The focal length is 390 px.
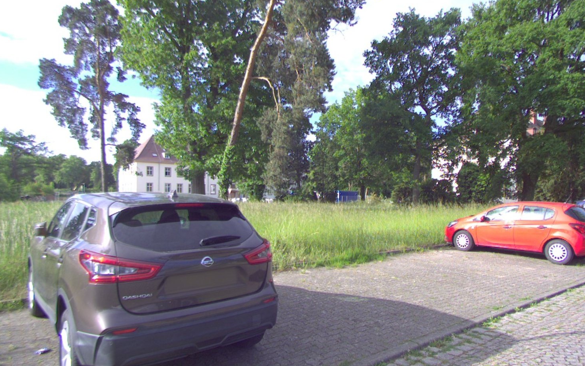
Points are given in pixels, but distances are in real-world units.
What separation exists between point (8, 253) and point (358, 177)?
56245 mm

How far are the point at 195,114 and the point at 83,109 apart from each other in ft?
66.8

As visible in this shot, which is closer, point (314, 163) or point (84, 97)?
point (84, 97)

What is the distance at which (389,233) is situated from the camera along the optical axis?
11620mm

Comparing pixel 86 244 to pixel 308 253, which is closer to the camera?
pixel 86 244

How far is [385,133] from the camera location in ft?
119

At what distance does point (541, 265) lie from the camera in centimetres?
900

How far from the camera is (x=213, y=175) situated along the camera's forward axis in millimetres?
34629

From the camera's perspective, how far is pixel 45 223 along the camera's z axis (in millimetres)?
4718

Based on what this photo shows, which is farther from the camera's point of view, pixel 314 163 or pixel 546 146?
pixel 314 163

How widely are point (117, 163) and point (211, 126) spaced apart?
1386 cm

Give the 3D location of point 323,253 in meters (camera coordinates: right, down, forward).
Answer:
(0.76, 1.61, 9.39)

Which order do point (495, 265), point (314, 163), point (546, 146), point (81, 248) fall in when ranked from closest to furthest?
point (81, 248)
point (495, 265)
point (546, 146)
point (314, 163)

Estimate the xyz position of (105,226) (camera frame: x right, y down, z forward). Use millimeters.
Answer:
(-1471, 330, 3174)

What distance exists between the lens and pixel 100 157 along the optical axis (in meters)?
41.3

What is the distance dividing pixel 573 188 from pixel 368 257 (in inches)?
2094

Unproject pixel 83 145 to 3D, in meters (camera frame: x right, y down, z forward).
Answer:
(-22.00, -3.81, 42.76)

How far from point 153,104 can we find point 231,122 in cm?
757

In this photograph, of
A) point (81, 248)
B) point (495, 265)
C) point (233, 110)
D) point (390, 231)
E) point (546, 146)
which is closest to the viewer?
point (81, 248)

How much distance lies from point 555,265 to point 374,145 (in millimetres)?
26116

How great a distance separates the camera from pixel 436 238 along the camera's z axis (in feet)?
39.5

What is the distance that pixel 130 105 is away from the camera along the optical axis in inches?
1670

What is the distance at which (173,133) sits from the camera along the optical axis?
29.9m
